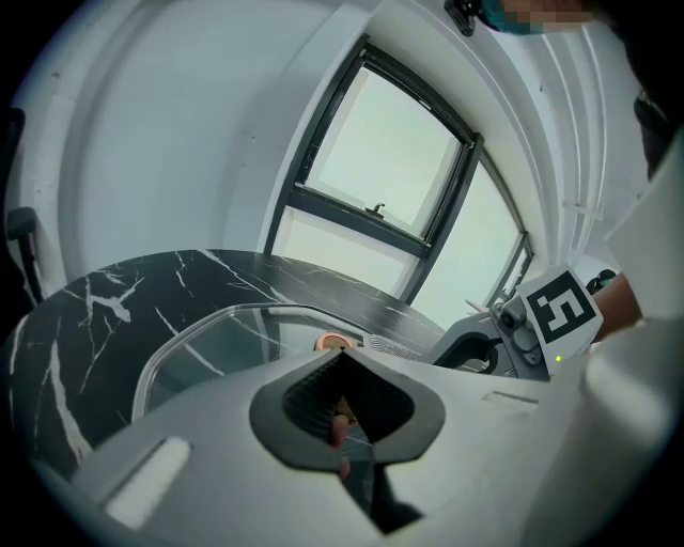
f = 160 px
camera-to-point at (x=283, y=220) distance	69.6 cm
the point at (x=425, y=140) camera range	69.8 cm
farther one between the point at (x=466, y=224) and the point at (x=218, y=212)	the point at (x=466, y=224)
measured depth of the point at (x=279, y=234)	72.0 cm
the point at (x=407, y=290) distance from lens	103.5 cm
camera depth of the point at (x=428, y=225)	92.6 cm
